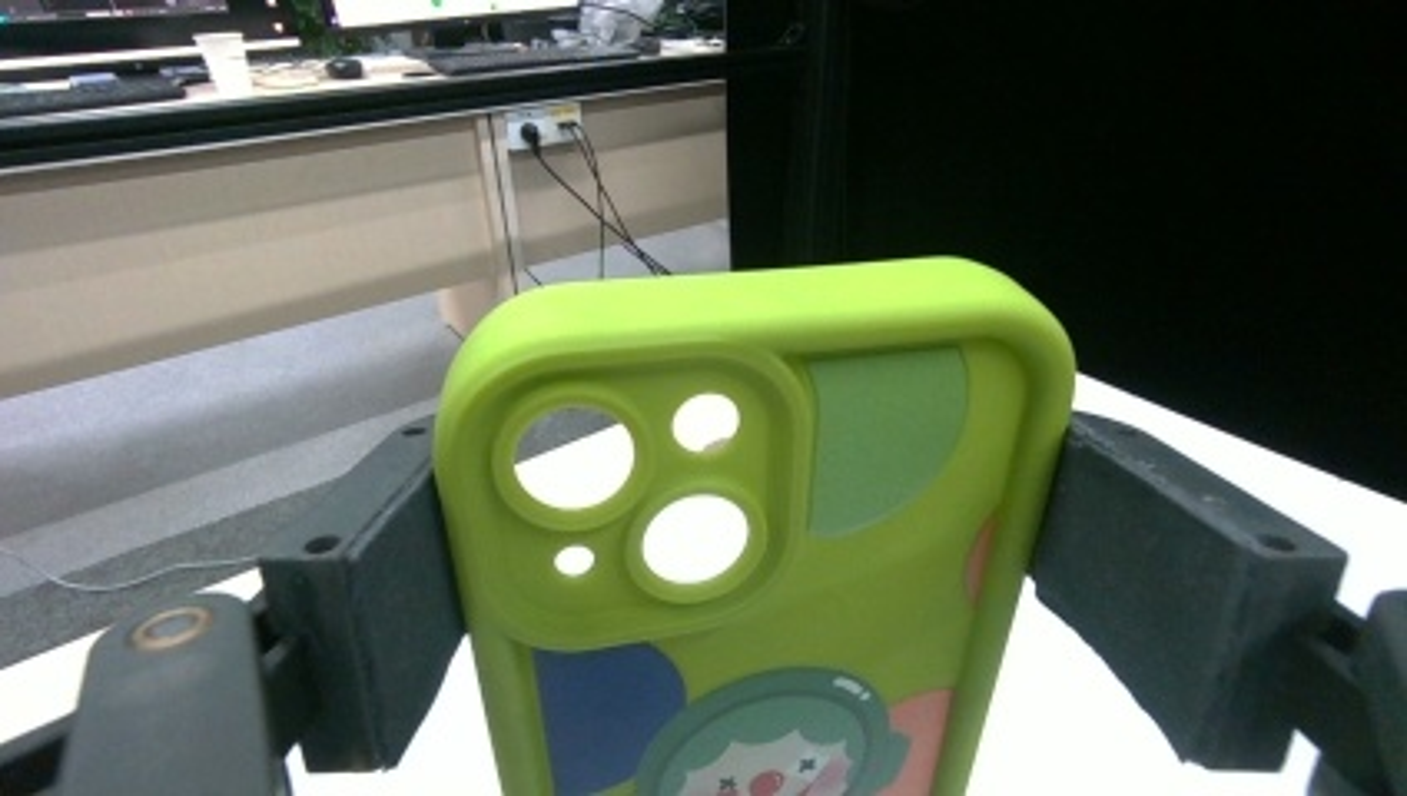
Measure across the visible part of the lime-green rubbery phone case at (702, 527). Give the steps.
True size ≈ 7.4 cm
Opposite edges: (449, 527), (1036, 527)
Size in the image = 1036 − 449 = 587 px
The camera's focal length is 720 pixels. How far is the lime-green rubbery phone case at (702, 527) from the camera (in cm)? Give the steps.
Depth = focal length × true size ÷ size in the image = 720 × 7.4 ÷ 587 = 9.1 cm
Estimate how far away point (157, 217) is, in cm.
124.5
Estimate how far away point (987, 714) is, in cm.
12.1
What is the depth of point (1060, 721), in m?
0.297
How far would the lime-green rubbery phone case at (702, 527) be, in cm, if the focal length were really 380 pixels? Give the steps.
Depth = focal length × true size ÷ size in the image = 380 × 7.4 ÷ 587 = 4.8 cm
